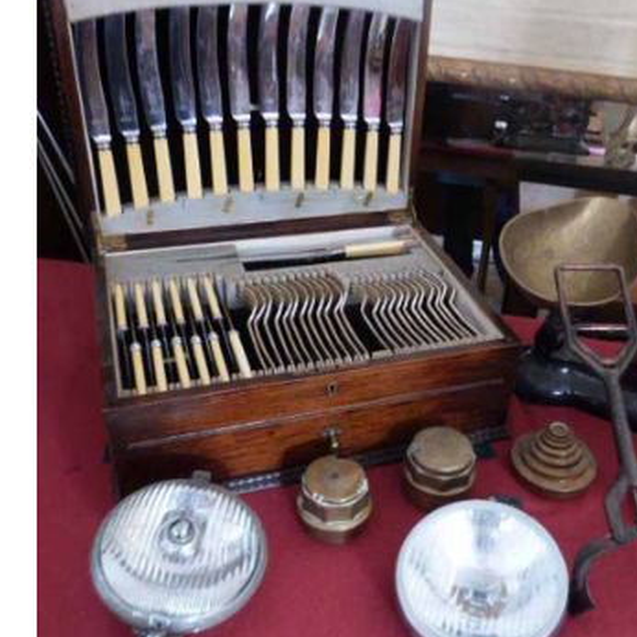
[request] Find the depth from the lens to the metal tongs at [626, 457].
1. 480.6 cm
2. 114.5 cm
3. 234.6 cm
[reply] 2
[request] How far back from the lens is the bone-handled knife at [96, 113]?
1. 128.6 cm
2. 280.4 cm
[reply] 1
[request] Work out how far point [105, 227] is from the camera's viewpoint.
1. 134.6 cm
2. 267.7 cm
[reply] 1
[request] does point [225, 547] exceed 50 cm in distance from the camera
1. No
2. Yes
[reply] 2
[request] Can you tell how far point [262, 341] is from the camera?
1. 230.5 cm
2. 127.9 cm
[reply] 2
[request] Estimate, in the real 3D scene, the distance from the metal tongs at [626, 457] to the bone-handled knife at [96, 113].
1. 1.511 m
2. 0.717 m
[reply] 2
